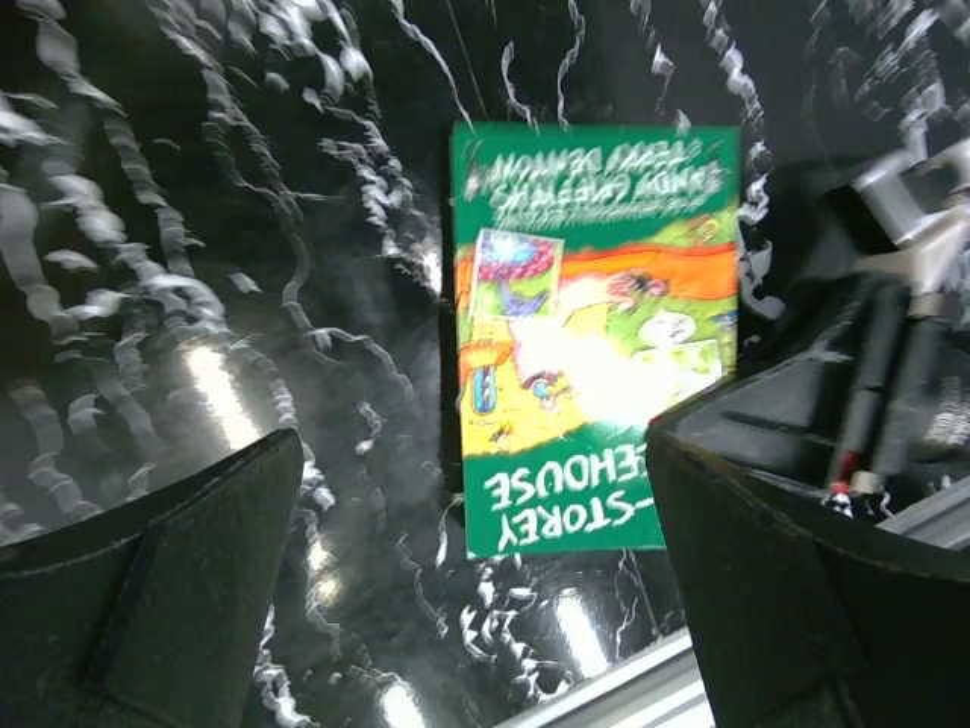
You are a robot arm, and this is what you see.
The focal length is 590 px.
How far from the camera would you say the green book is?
About 27.1 cm

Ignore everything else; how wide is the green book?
About 13.4 cm

